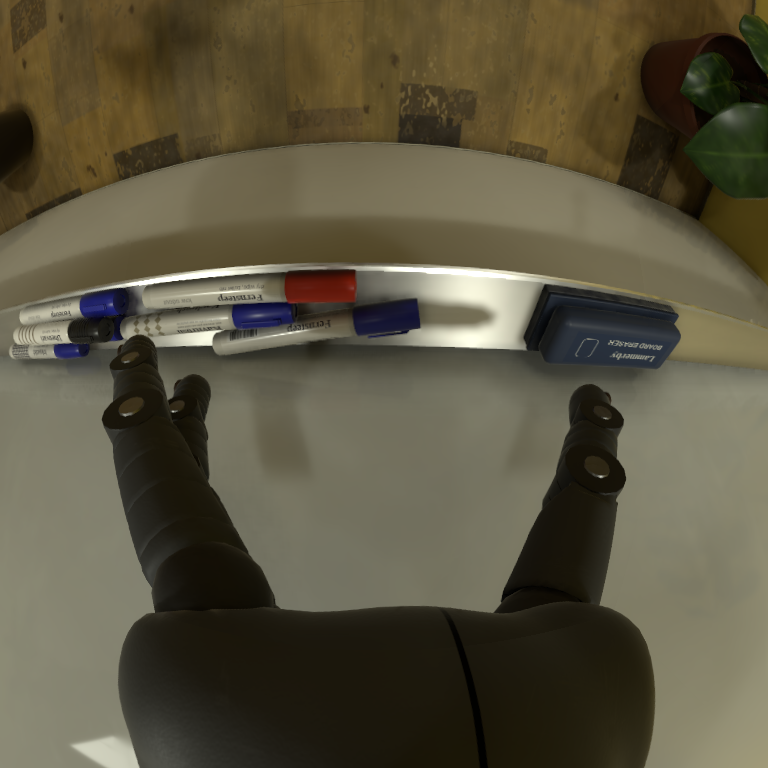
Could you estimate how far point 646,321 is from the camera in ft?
0.58

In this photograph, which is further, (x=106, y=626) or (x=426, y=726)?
(x=106, y=626)

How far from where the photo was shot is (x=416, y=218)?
386 millimetres

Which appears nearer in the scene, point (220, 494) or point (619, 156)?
point (220, 494)

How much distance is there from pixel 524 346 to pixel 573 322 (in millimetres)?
59

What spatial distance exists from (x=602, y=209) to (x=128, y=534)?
81.9cm

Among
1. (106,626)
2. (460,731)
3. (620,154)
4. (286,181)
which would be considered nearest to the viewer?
(460,731)

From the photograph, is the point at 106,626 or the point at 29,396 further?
the point at 29,396

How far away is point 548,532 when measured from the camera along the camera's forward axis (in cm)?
6.8

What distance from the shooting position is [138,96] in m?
0.50

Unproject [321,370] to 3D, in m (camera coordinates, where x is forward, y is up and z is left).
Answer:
(0.212, 0.009, 0.040)

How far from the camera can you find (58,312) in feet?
0.55

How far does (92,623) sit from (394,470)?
0.633 feet

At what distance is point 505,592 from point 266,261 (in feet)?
1.10

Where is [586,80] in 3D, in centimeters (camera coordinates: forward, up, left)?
(50.9, 78.3, -52.3)

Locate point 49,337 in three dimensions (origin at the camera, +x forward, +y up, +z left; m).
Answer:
(0.168, 0.036, 0.257)

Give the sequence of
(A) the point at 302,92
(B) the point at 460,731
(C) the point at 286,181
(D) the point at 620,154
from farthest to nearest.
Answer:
(D) the point at 620,154 → (A) the point at 302,92 → (C) the point at 286,181 → (B) the point at 460,731

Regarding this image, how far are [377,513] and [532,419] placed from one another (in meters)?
0.11

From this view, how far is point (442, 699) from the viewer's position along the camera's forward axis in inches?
0.81

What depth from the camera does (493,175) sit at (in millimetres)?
564

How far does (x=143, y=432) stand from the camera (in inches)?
2.26

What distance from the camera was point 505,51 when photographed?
49.3 cm

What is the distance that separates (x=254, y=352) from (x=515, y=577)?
0.21 meters
